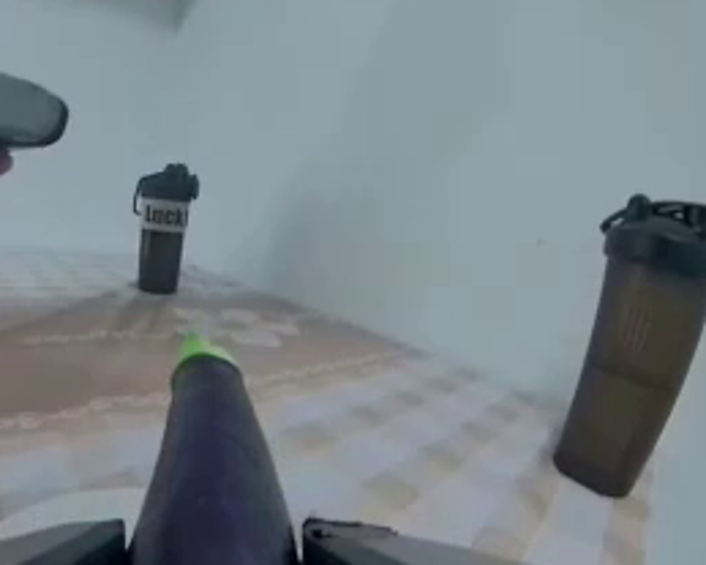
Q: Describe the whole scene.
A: Two dark shaker-style bottles stand on a surface covered in beige and white checked cloth, with a brown patterned area on the left. A pale plain wall rises behind them. A dark, elongated object with a bright green tip points into the scene from the bottom edge.
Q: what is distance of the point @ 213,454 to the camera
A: around 4.0 inches
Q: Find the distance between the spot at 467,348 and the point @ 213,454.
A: around 20.4 inches
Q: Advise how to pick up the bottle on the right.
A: Grip it around the body, keeping it upright.
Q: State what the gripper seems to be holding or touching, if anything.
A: A dark, elongated object with a green tip
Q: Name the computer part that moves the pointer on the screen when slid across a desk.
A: The mouse
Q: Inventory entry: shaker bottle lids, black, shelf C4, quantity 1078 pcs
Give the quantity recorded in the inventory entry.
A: 1078 pcs
